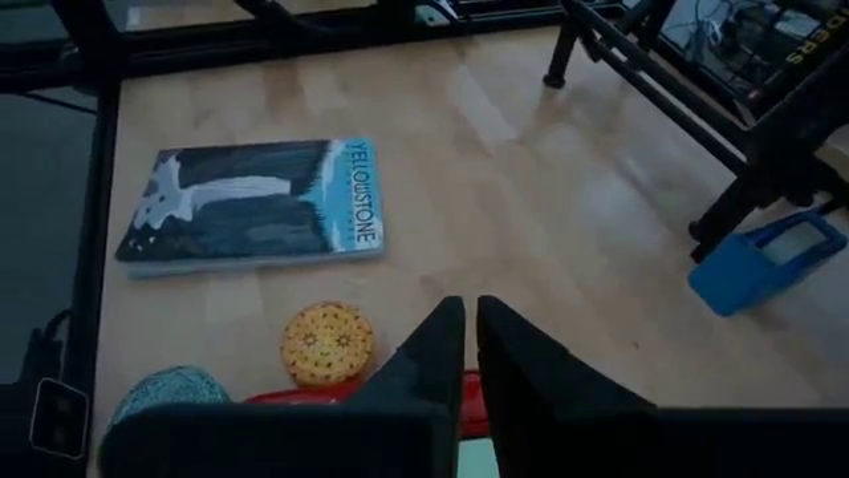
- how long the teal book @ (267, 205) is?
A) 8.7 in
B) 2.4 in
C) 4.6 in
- A
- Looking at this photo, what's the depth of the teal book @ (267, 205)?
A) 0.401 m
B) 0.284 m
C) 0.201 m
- A
